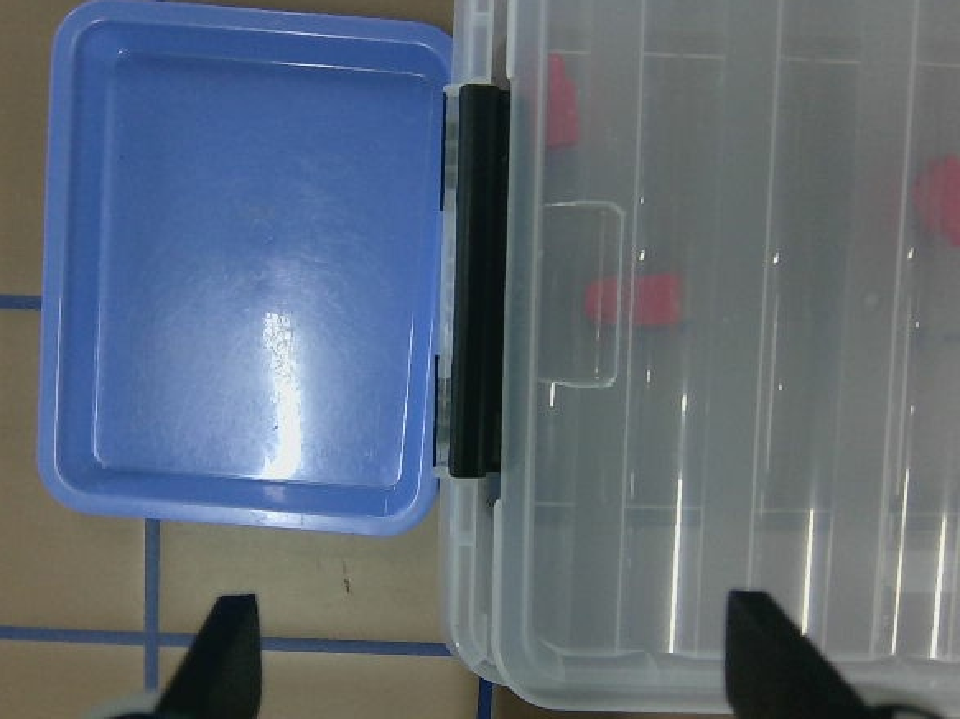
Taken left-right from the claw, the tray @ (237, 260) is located 0.15 meters left.
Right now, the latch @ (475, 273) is 0.20 meters from the gripper tips.
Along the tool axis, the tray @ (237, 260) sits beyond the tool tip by 0.36 meters.
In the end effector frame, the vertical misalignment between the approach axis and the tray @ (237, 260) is 0.06 meters up.
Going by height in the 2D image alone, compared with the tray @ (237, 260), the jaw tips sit lower.
